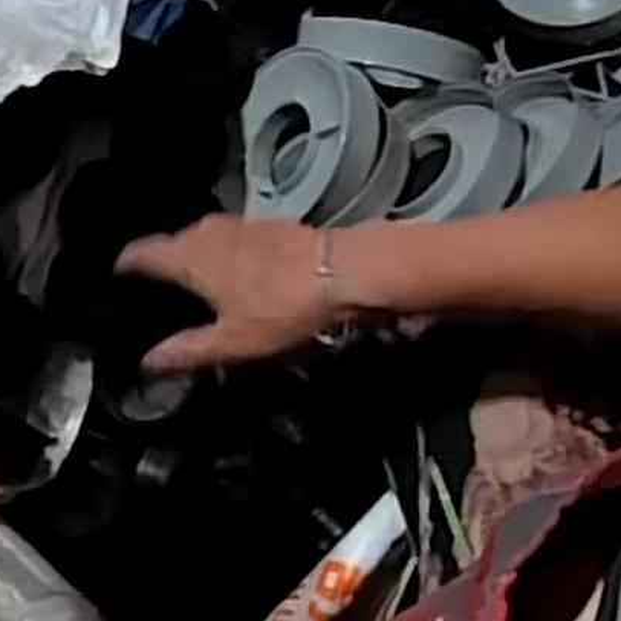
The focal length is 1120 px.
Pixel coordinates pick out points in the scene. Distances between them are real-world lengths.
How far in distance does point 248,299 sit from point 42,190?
37.2cm

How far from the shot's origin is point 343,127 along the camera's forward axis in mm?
849

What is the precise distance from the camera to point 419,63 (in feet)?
2.888

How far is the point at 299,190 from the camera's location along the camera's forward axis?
2.795 feet

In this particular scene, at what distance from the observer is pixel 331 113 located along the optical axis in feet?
2.831

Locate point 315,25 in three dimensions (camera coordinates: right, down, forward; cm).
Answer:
(0.4, -22.8, 89.3)

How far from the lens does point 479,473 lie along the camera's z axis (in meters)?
0.644

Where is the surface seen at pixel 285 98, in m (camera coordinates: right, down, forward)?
(-0.020, -0.168, 0.883)

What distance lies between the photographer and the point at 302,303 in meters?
0.549

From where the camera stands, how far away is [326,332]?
0.562 meters

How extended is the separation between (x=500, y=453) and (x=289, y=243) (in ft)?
0.593

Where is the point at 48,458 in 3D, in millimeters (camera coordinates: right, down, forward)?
(-181, 102, 768)

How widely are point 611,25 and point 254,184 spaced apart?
1.160 ft

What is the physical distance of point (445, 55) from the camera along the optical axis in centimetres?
88.6

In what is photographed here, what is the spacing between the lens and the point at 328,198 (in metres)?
0.840
